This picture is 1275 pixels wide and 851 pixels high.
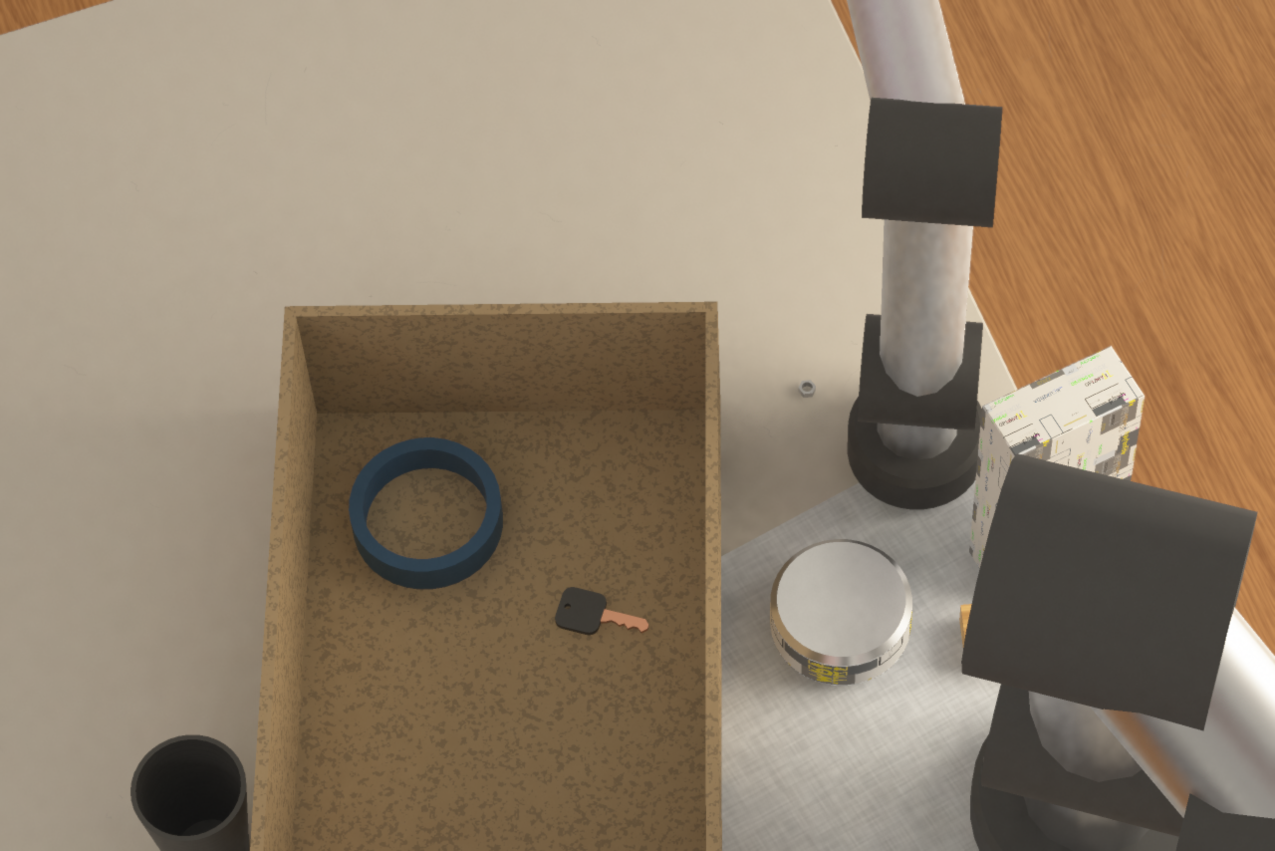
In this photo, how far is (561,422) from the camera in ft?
7.738

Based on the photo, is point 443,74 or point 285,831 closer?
point 285,831

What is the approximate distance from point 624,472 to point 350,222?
26.0cm

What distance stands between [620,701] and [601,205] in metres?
0.355

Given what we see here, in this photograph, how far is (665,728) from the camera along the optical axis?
7.388 feet

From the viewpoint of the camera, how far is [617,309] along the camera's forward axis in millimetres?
2261

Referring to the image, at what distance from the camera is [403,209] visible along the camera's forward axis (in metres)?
2.445

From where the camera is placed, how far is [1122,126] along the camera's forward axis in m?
3.447

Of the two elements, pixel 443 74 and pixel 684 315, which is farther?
pixel 443 74

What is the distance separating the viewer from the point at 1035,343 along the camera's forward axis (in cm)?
333.7

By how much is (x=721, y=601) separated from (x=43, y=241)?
51.1cm

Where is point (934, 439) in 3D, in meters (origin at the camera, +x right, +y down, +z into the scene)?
(0.179, 0.009, 2.282)

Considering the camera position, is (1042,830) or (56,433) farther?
(56,433)

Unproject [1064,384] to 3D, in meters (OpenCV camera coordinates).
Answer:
(0.243, -0.024, 2.155)

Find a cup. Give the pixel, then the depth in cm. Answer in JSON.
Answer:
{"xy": [192, 795], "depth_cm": 220.8}

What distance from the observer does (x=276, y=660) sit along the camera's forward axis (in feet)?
7.087

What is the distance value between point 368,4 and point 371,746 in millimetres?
547

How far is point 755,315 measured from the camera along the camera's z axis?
7.862 ft
